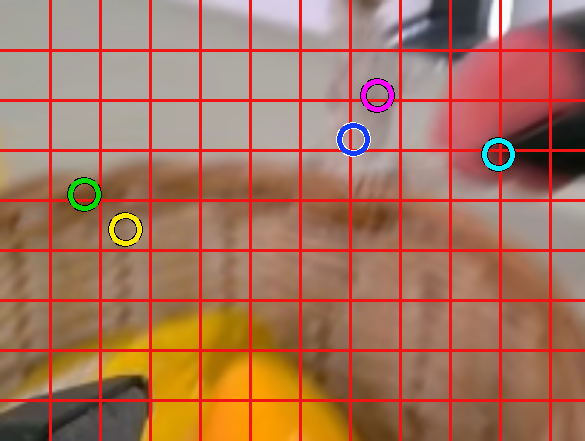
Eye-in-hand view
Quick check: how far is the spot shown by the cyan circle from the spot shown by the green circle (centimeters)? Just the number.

14.4

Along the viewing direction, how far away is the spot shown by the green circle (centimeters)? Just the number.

27.8

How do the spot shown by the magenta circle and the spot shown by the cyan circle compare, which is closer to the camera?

spot shown by the magenta circle

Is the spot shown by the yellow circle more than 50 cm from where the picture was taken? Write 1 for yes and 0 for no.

0

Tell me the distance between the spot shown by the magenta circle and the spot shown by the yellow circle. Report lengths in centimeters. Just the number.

9.4

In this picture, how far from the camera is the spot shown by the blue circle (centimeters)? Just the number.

26.1

